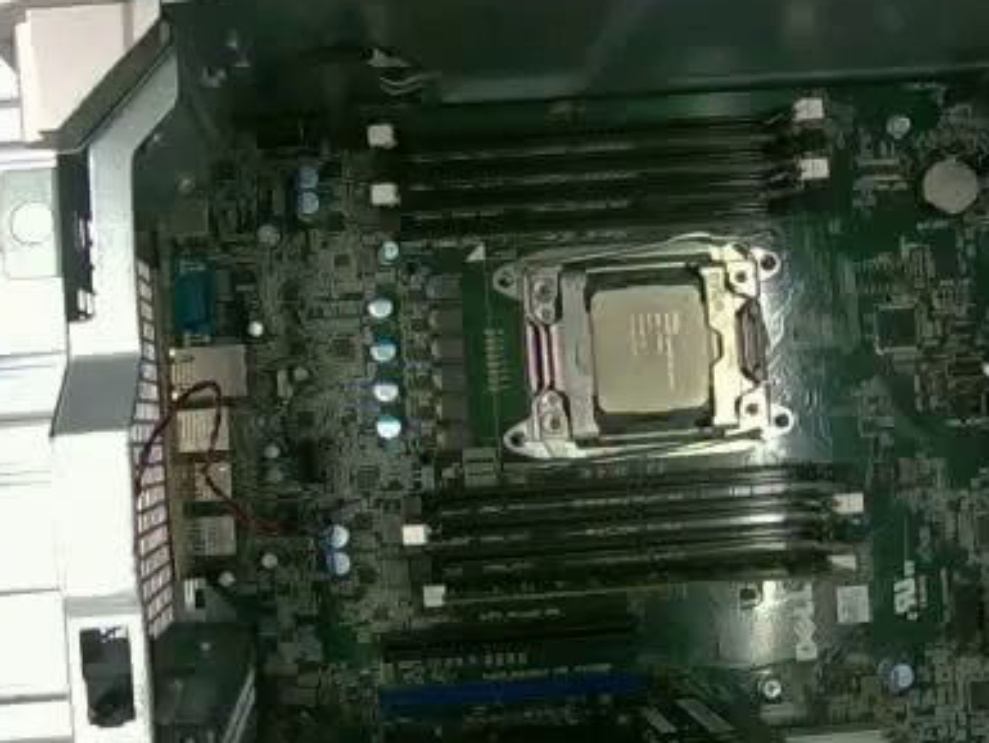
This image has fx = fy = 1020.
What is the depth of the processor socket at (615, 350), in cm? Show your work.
Actual size ≈ 8.4 cm
Endpoints: (527, 356), (765, 341)
Size in the image = √((765 - 527)² + (356 - 341)²) = 238 px
Distance = focal length × actual size / size in the image = 1020 × 8.4 / 238 = 36.0 cm
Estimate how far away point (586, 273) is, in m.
0.355
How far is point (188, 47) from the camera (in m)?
0.232
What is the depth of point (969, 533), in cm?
36.0
